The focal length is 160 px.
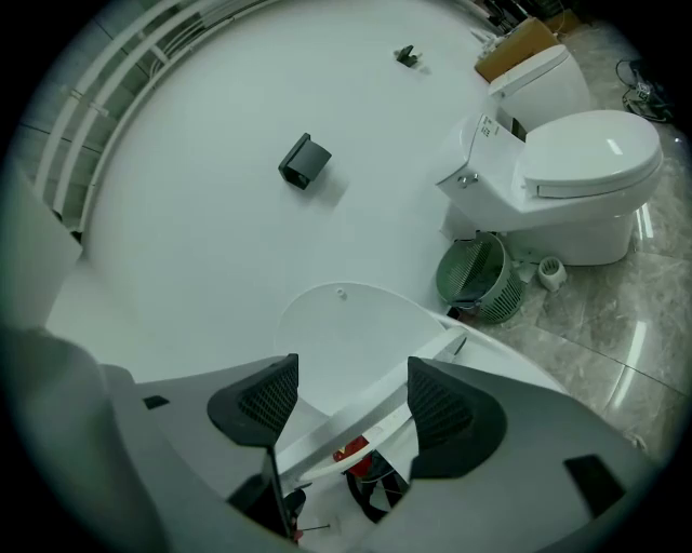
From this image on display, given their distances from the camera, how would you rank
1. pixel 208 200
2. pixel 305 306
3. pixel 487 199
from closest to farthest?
1. pixel 305 306
2. pixel 487 199
3. pixel 208 200

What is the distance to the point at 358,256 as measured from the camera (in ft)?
2.253

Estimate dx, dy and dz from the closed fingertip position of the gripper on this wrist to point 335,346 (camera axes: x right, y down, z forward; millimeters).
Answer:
(-25, 114, 266)

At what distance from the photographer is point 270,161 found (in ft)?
1.842

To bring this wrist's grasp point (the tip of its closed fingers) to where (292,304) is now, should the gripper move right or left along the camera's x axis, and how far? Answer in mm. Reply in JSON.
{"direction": "left", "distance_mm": 124}

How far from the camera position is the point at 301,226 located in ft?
2.062

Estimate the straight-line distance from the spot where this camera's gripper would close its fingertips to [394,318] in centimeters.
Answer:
27.8

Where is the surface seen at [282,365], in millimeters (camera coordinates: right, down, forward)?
(-34, 46, 75)

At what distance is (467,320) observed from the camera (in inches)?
29.65

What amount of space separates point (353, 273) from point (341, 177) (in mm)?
413

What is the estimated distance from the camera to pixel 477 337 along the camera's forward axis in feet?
0.997

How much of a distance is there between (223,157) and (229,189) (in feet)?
0.562

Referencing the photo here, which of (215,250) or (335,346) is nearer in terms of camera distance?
(335,346)

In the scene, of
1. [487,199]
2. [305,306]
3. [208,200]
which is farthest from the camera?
[208,200]

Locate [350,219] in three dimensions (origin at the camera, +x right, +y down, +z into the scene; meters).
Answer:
(0.007, -0.238, 0.658)

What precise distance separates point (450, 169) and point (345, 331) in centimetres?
58.8

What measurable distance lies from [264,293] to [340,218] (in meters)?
0.446

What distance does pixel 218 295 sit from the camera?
0.609 meters

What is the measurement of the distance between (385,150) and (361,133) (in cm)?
13.6

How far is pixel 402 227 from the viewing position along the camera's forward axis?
0.700m

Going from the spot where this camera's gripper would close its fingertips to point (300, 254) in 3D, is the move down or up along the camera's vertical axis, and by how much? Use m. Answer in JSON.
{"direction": "up", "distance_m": 0.144}

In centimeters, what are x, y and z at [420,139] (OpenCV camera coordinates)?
(35.9, -69.8, 64.7)

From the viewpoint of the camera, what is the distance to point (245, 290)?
0.628 m

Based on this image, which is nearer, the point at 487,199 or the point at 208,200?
the point at 487,199

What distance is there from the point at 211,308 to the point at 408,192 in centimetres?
104.9

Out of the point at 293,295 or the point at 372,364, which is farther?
the point at 293,295

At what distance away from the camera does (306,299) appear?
36.3cm
